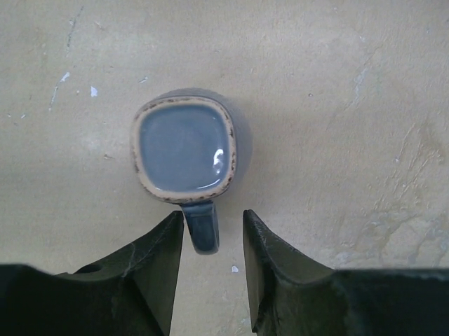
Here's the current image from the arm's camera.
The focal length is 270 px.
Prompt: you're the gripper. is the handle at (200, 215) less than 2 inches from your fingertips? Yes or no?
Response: Yes

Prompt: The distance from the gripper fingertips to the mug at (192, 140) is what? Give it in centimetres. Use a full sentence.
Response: Distance from the claw tips to the mug at (192, 140) is estimated at 5.5 centimetres.

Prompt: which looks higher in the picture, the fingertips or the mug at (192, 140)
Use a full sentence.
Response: The mug at (192, 140) is higher in the picture.

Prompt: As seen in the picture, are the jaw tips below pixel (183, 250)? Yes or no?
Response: No.

